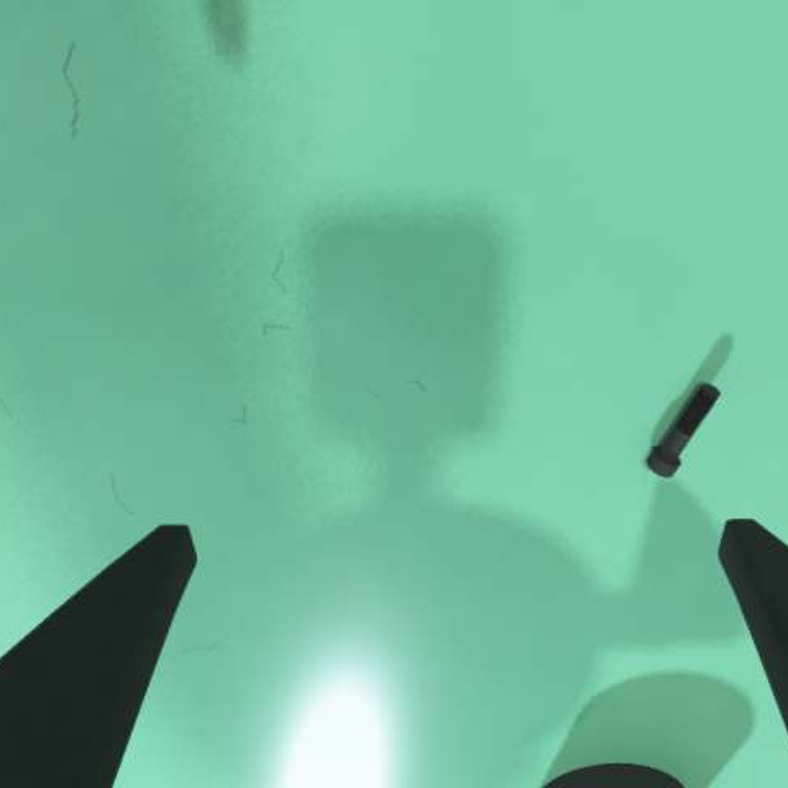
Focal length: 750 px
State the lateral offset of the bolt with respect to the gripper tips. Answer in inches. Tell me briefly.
Estimate: 1.7 inches to the right.
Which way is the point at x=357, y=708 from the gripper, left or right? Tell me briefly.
Left, I think.
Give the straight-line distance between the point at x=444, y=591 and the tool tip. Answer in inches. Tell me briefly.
2.3 inches in a straight line.
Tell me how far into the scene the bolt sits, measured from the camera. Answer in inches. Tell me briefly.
Roughly 5.7 inches.
